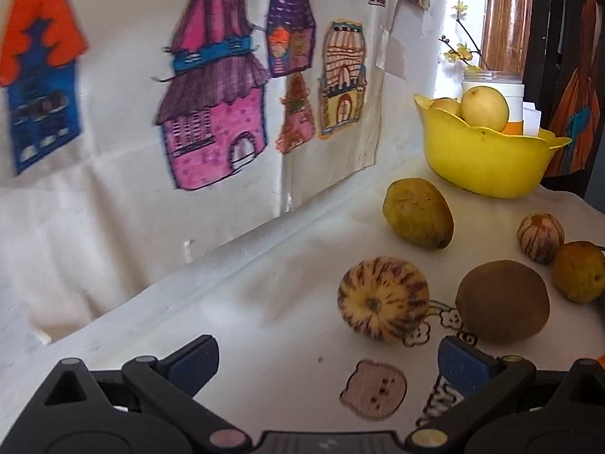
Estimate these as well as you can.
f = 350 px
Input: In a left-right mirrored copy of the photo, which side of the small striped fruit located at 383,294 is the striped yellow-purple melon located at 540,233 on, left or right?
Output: left
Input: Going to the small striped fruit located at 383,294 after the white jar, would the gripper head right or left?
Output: left
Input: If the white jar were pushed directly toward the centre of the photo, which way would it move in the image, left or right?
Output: left
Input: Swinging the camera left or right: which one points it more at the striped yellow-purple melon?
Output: right
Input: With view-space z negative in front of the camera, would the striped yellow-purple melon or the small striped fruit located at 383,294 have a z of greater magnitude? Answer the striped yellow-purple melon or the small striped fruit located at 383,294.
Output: the striped yellow-purple melon
